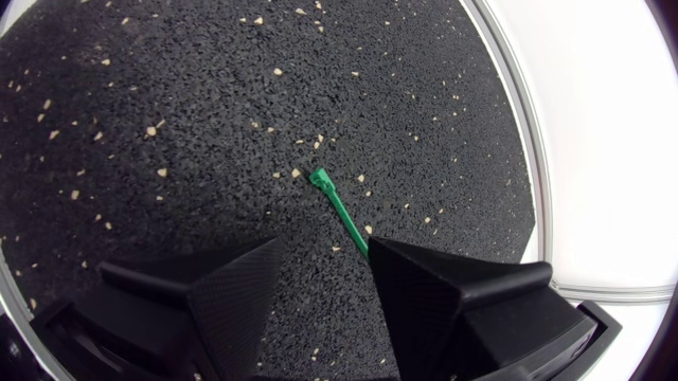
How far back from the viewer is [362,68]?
156mm

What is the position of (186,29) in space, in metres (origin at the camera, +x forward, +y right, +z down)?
(0.101, -0.082, -0.086)

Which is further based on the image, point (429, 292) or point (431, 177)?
point (431, 177)

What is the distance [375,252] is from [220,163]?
0.283 ft

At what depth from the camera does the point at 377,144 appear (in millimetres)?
157

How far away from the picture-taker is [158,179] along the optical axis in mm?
95

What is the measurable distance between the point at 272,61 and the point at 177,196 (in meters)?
0.090

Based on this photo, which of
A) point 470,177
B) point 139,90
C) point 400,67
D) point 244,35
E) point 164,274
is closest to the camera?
point 164,274

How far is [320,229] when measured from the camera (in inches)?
5.27

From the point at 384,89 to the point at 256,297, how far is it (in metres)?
0.154

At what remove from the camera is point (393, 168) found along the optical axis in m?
0.163

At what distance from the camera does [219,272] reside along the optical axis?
60 mm

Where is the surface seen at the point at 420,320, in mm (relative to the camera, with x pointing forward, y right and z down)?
(65, 30, 46)

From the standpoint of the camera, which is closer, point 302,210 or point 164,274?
point 164,274

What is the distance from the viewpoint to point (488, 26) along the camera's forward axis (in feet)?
1.039

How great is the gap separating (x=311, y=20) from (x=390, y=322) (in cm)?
18.3

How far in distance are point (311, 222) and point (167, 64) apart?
12.0 cm

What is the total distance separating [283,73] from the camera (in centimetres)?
12.9

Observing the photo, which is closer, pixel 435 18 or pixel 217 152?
pixel 217 152

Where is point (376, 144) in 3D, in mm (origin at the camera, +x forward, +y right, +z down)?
(157, 32, -23)

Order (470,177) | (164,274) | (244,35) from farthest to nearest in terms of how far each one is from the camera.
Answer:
1. (470,177)
2. (244,35)
3. (164,274)

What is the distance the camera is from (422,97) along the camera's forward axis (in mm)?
184
